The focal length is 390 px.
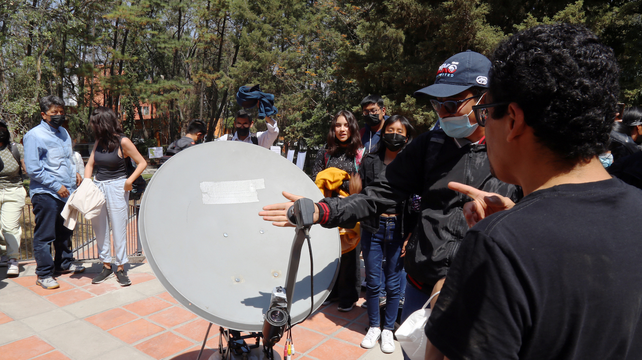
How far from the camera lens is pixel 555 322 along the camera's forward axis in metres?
0.65

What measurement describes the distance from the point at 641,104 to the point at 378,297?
9.61 m

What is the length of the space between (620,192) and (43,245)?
4.89 meters

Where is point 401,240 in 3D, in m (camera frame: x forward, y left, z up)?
(3.08, -0.63, -0.47)

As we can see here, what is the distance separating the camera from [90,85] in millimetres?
18203

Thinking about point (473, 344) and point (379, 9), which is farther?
point (379, 9)

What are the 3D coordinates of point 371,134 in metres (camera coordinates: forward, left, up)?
(4.05, -0.52, 0.46)

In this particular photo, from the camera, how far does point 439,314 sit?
733 millimetres

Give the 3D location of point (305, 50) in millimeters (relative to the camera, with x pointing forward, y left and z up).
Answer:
(20250, 787, 6657)

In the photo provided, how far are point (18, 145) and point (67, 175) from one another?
3.13 ft

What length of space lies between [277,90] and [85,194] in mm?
17960

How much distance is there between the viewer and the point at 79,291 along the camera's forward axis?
4.04m

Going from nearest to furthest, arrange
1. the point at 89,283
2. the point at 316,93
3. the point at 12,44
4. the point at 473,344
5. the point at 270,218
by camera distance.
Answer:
the point at 473,344 → the point at 270,218 → the point at 89,283 → the point at 12,44 → the point at 316,93

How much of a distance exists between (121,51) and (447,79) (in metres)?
22.3

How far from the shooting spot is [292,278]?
5.14ft

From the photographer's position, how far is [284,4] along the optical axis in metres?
21.5

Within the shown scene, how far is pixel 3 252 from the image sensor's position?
4.70 meters

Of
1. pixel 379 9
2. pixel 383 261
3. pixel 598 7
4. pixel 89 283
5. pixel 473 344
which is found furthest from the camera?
pixel 379 9

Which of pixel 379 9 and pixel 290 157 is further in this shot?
pixel 379 9

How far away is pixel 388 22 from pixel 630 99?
22.0 ft

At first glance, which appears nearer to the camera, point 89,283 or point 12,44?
point 89,283

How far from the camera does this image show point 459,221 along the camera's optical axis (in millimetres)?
1557

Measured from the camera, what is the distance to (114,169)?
164 inches
